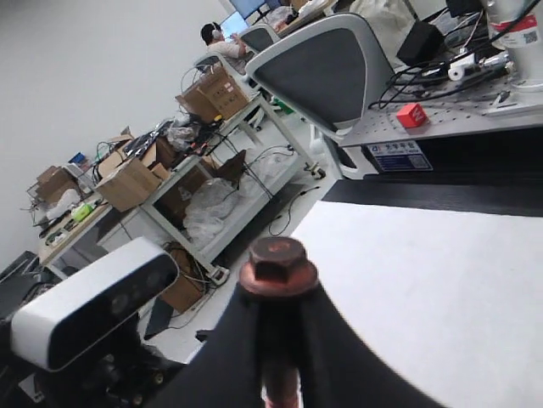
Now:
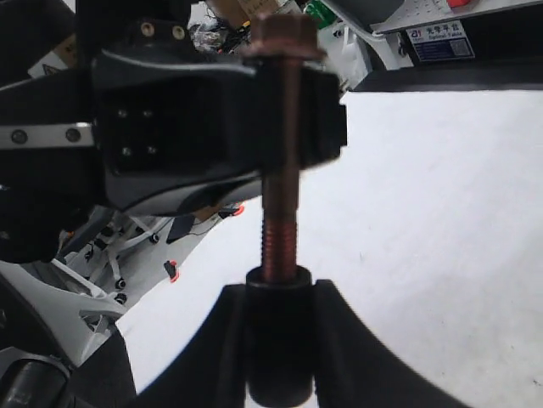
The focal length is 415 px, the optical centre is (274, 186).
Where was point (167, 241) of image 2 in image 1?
[145, 338]
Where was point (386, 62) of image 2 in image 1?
[354, 160]
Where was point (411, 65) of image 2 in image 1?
[376, 172]
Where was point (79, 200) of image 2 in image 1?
moved
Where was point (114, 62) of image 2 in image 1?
moved
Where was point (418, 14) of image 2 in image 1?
[376, 132]
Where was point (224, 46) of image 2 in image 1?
[197, 140]
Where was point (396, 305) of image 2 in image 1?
out of view
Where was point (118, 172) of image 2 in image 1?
moved
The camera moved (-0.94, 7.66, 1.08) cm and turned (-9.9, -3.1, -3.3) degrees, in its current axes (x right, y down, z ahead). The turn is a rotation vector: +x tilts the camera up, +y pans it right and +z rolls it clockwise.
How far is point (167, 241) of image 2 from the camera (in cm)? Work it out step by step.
Match in image 1: (145, 338)
Lens distortion: small
Without the rotation = (145, 338) rotated by (9.9, 3.1, 3.3) degrees = (168, 253)
Parallax in y = 253 - 241 = 12 px
Pixels from centre = 253 - 186 = 67 px
Depth = (focal length × move down - pixels from centre × move ahead) / parallax = (415 × 7.66 - 67 × 1.08) / 12 = (3178.9 - 72.36) / 12 = 3106.54 / 12 = 258.9 cm
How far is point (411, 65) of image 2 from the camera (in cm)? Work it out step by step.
Match in image 1: (376, 172)
Lens distortion: small
Without the rotation = (376, 172) rotated by (9.9, 3.1, 3.3) degrees = (405, 105)
Parallax in y = 105 - 65 = 40 px
Pixels from centre = 105 - 186 = -81 px
Depth = (focal length × move down - pixels from centre × move ahead) / parallax = (415 × 7.66 - (-81) × 1.08) / 40 = (3178.9 - (-87.48)) / 40 = 3266.38 / 40 = 81.7 cm
